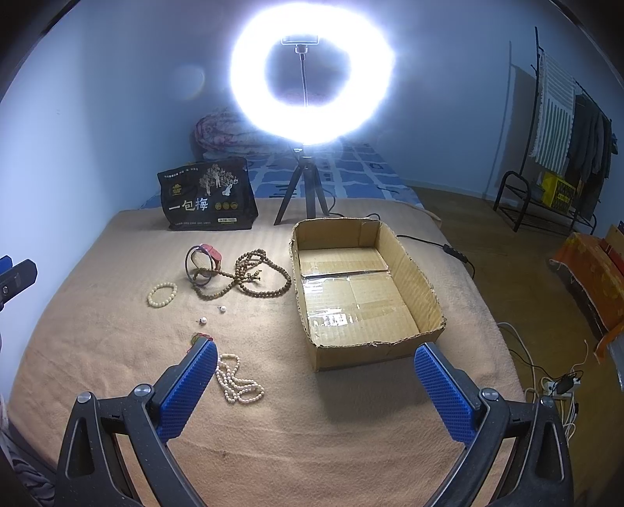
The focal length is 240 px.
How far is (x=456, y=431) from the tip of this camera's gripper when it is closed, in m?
0.09

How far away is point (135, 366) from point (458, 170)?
222.9 centimetres

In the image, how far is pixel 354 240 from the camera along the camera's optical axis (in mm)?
469

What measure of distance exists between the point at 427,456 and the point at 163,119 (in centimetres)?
130.7

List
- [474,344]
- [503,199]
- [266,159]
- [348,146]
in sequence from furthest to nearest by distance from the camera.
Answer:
[503,199], [348,146], [266,159], [474,344]

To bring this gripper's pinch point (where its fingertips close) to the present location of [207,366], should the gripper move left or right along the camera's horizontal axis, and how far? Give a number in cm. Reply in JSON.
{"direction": "left", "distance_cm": 4.8}

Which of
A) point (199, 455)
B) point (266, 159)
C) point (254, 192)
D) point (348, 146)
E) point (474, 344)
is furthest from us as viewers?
point (348, 146)

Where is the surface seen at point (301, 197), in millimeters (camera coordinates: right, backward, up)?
(-36, -660, 208)

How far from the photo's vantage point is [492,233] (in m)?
1.26

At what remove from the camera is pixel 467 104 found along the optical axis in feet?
4.03

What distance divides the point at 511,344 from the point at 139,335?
1095mm

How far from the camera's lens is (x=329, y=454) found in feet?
0.66

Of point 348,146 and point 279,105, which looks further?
point 348,146

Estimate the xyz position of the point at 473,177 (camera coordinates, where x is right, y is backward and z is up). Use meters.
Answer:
(1.384, -1.624, 0.812)

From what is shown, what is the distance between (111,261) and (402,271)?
25.75 inches

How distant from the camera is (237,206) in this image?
0.51 metres

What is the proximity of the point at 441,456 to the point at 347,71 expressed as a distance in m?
0.57

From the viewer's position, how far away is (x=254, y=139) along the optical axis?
1.06 metres

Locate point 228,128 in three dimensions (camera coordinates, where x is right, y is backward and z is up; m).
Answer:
(-0.432, -1.005, 0.725)

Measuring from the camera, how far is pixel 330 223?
0.44 m

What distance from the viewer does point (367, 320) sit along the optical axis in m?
0.33

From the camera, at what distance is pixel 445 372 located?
8.0 cm

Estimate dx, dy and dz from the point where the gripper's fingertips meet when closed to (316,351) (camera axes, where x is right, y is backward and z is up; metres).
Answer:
(0.001, -0.111, -0.047)

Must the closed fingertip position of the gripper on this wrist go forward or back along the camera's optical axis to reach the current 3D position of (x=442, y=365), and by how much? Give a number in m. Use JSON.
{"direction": "back", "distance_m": 0.045}

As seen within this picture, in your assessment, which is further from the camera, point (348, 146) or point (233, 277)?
point (348, 146)

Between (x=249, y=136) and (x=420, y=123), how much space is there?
125.4 cm
